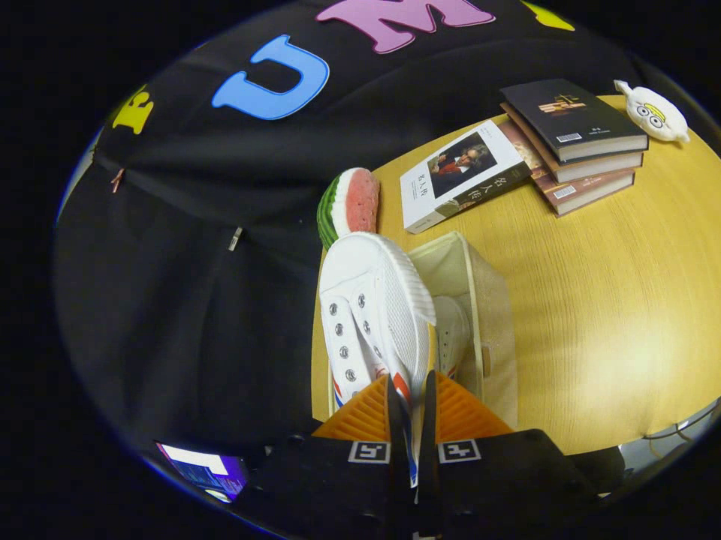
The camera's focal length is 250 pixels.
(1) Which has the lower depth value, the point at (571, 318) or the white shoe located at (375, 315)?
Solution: The white shoe located at (375, 315).
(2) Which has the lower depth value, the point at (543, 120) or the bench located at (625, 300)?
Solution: The bench located at (625, 300).
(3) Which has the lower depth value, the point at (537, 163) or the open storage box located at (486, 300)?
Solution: The open storage box located at (486, 300).
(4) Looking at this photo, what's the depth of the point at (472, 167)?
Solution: 37 cm.
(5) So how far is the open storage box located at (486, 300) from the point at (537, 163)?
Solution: 30 cm.
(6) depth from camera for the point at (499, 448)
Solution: 5 cm.
